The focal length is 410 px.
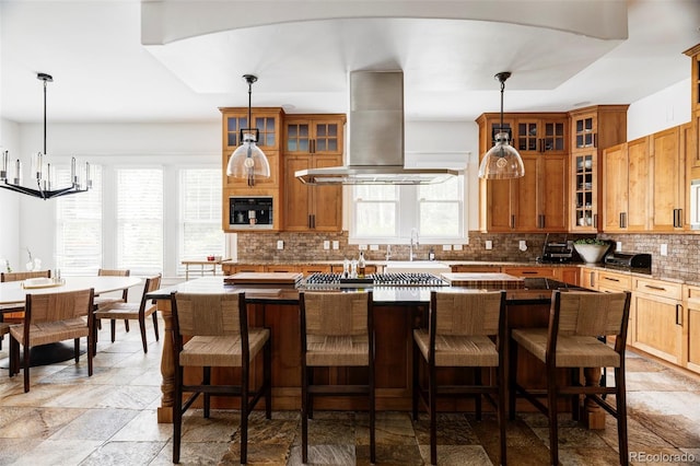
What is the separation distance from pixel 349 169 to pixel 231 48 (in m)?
1.18

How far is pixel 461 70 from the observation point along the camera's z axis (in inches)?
125

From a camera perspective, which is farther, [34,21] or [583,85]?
[583,85]

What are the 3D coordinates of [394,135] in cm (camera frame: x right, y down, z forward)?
(35, -77, 327)

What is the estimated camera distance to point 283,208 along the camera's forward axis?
5.69m

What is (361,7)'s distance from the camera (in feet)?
8.00

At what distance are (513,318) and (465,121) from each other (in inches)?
153

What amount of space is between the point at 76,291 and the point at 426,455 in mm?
3142

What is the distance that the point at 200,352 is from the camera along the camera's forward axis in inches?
96.1

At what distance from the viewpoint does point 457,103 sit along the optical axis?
17.1 ft

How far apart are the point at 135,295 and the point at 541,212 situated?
6031 millimetres

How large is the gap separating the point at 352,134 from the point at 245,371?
6.36 ft

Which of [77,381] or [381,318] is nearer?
[381,318]

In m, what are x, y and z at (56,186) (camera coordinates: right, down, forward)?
(-4.43, -0.70, 6.23)

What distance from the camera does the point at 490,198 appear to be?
570 cm

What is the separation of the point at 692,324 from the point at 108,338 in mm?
6177

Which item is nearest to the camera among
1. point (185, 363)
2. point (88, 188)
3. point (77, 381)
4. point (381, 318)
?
point (185, 363)

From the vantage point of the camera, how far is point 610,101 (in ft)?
16.8

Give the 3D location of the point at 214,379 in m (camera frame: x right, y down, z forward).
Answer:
(-0.98, 1.06, 3.01)

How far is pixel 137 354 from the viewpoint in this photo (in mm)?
4359

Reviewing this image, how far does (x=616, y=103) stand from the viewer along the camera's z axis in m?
5.21

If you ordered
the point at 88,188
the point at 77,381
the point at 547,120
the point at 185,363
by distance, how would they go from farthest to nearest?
the point at 547,120, the point at 88,188, the point at 77,381, the point at 185,363

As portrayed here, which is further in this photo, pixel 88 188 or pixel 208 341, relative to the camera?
pixel 88 188
